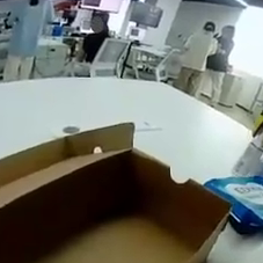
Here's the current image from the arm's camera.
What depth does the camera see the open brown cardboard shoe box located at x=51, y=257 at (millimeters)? Approx. 240 mm
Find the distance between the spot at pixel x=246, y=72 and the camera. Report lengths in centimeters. Approx. 434 cm
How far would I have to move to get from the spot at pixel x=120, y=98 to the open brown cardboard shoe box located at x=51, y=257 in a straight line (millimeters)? Approx. 691 mm
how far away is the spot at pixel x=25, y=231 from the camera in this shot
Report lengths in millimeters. Approx. 218 mm
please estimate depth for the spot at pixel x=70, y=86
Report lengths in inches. Approx. 37 in
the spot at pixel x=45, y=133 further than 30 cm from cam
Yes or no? Yes
